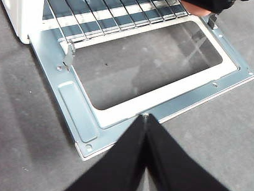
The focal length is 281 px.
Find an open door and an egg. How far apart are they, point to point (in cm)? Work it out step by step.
Open door: pixel (148, 73), depth: about 42.3 cm
Egg: pixel (194, 7), depth: about 42.4 cm
Offset in the image plane: about 12.1 cm
Depth offset = 42.4 - 42.3 = 0.1 cm
Total distance = sqrt(offset in the image plane^2 + depth offset^2) = sqrt(12.1^2 + 0.1^2) = 12.1 cm
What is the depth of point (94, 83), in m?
0.381
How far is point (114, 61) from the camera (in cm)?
41.3
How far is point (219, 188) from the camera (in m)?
0.067
